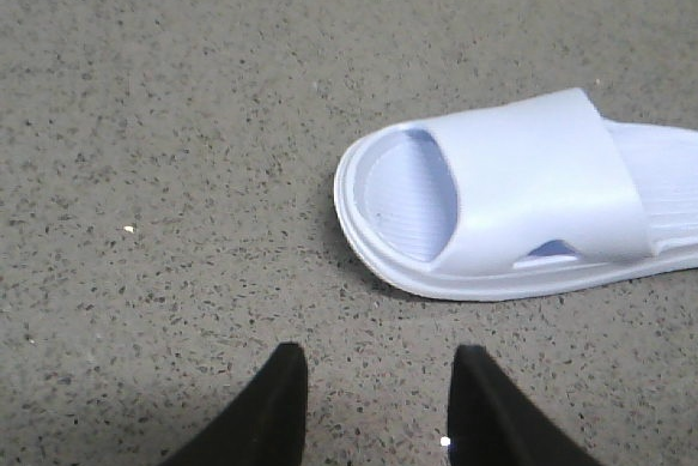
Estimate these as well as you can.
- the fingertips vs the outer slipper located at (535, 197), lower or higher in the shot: Lower.
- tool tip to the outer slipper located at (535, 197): 152 mm.
